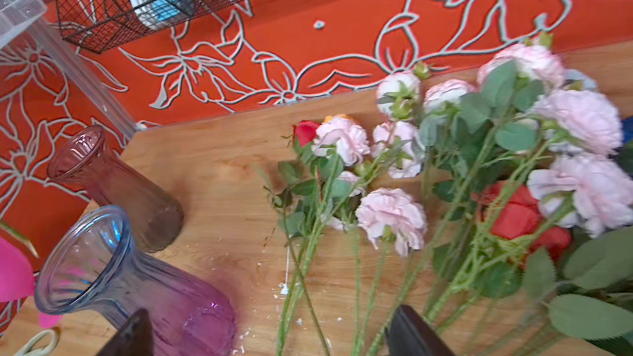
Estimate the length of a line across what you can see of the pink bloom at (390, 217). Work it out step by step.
Actual size ≈ 7.6 cm
Endpoints: (373, 191), (412, 248)
Apparent size = √((412 - 373)² + (248 - 191)²) = 69 px
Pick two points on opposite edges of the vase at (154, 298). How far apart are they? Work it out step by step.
Actual size ≈ 22.9 cm
Endpoints: (56, 246), (233, 340)
Apparent size = √((233 - 56)² + (340 - 246)²) = 200 px
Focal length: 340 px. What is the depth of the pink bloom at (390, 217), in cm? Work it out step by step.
Depth = focal length · actual size / apparent size = 340 · 7.6 / 69 = 37.4 cm
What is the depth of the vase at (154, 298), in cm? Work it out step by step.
Depth = focal length · actual size / apparent size = 340 · 22.9 / 200 = 38.9 cm
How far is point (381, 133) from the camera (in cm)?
48.3
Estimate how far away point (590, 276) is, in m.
0.280
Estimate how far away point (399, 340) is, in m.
0.089
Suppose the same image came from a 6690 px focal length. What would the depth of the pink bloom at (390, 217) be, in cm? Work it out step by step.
Depth = focal length · actual size / apparent size = 6690 · 7.6 / 69 = 736.9 cm
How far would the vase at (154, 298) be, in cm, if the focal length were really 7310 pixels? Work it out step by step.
Depth = focal length · actual size / apparent size = 7310 · 22.9 / 200 = 837.0 cm
